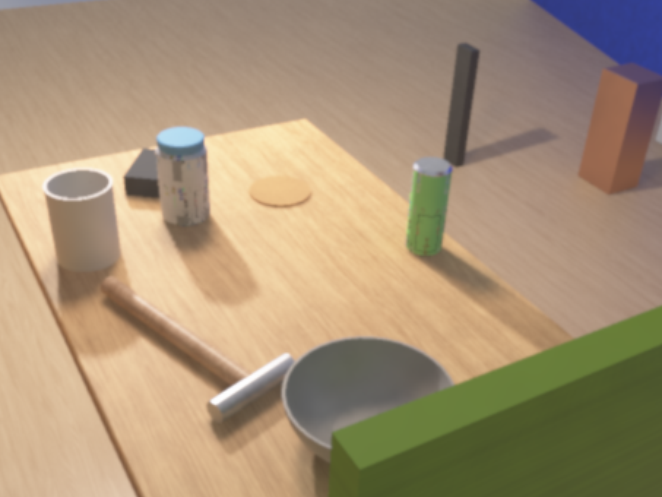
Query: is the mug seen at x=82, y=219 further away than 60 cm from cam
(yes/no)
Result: yes
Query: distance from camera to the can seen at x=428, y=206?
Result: 110.4 cm
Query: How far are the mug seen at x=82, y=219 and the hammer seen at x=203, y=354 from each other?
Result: 26.2 cm
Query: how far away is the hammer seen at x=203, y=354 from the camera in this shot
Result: 92.5 cm
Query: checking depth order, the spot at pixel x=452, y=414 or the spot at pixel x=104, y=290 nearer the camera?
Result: the spot at pixel x=452, y=414
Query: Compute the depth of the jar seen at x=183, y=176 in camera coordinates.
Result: 114.6 cm
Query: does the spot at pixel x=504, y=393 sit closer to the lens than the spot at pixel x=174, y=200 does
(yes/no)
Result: yes
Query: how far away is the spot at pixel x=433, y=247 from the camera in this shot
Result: 114.2 cm
